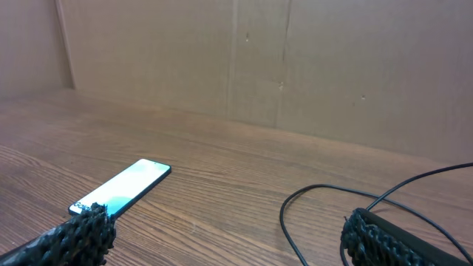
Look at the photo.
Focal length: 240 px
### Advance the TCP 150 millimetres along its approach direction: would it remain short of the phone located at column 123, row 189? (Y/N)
Y

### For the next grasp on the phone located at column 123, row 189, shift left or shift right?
left

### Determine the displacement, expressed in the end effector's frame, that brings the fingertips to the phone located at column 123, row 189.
181 millimetres to the left; 175 millimetres down; 240 millimetres forward

